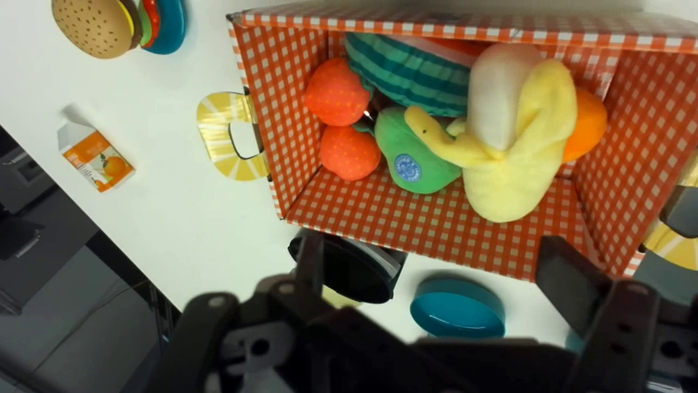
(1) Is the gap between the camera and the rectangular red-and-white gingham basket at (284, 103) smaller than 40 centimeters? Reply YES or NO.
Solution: YES
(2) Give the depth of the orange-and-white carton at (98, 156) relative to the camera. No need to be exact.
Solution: 54 centimeters
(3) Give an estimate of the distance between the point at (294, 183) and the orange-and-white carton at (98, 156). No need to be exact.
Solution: 34 centimeters
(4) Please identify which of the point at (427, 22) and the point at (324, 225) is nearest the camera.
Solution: the point at (427, 22)
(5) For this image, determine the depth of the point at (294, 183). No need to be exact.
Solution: 36 centimeters
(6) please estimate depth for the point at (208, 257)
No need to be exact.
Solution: 67 centimeters
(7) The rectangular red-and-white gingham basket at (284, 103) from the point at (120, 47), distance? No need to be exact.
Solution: 17 centimeters
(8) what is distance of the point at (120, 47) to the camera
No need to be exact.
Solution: 35 centimeters
